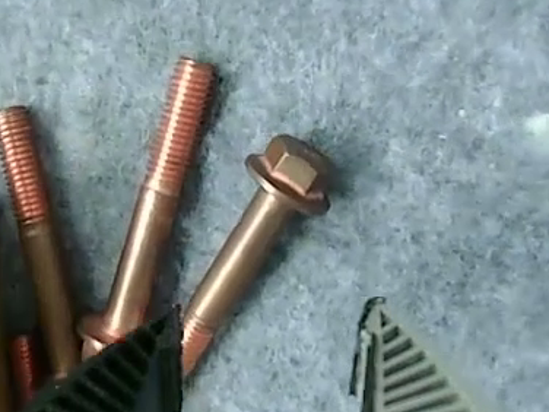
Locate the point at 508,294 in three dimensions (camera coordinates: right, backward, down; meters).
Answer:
(0.051, -0.150, 0.020)

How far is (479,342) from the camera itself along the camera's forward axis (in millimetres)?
154

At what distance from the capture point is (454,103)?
143 millimetres

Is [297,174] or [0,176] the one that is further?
[0,176]

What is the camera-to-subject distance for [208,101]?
0.149 m

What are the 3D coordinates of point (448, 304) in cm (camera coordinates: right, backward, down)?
(3.9, -15.3, 2.2)

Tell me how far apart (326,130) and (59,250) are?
0.227ft

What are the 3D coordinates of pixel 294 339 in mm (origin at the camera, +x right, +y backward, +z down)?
(5, -159, 32)

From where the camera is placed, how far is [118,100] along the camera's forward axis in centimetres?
15.2

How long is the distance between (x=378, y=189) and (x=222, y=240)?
0.038m

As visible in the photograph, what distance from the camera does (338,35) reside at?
14.3cm

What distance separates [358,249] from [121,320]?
5.7 cm

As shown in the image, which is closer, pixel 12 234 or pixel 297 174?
pixel 297 174

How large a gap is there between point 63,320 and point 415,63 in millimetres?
100

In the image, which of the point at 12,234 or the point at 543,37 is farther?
the point at 12,234

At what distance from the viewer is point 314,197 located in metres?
0.142

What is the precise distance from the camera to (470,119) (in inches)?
5.66

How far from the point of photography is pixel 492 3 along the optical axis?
139mm

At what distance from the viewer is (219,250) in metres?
0.152

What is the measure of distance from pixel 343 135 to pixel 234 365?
0.063m

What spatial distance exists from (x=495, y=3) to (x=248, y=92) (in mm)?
53
